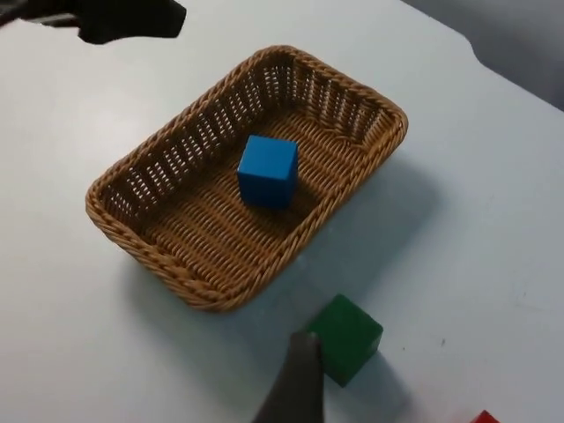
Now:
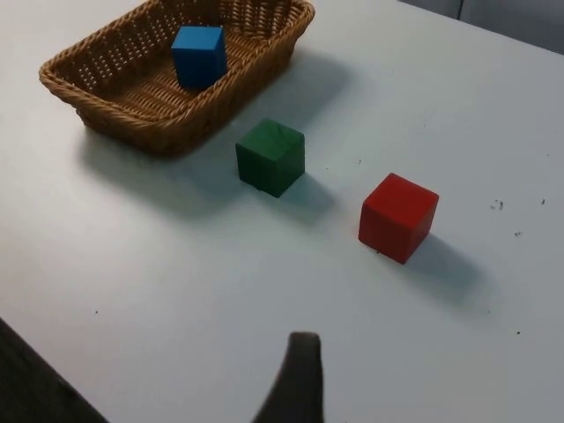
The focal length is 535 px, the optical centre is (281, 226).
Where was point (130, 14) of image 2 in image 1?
[193, 108]
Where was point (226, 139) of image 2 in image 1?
[290, 283]
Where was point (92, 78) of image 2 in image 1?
[146, 189]
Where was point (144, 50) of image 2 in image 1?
[206, 146]
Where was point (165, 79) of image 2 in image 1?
[227, 188]
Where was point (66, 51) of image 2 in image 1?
[118, 166]
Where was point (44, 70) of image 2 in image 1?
[91, 198]
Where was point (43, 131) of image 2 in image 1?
[87, 247]
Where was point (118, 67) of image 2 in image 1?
[175, 171]
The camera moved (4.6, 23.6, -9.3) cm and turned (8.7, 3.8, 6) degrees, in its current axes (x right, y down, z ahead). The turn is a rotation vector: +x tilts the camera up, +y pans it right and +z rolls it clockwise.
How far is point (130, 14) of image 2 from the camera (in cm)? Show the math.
Match in image 1: (193, 108)
Lens distortion: small
Corrected for the turn = (193, 108) rotated by (-8.7, -3.8, -6) degrees = (151, 201)
Shift in y = 201 - 14 = 187 px
Pixels from centre = 201 - 226 = -25 px
Depth = (focal length · move down - pixels from centre · move ahead) / shift = (535 · 23.6 - (-25) · (-9.3)) / 187 = (12626 - 232.5) / 187 = 12393.5 / 187 = 66.3 cm
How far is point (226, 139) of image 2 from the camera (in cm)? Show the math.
Match in image 1: (290, 283)
Lens distortion: small
Corrected for the turn = (290, 283) rotated by (-8.7, -3.8, -6) degrees = (265, 368)
Shift in y = 368 - 139 = 229 px
Pixels from centre = 368 - 226 = 142 px
Depth = (focal length · move down - pixels from centre · move ahead) / shift = (535 · 23.6 - 142 · (-9.3)) / 229 = (12626 - (-1320.6)) / 229 = 13946.6 / 229 = 60.9 cm
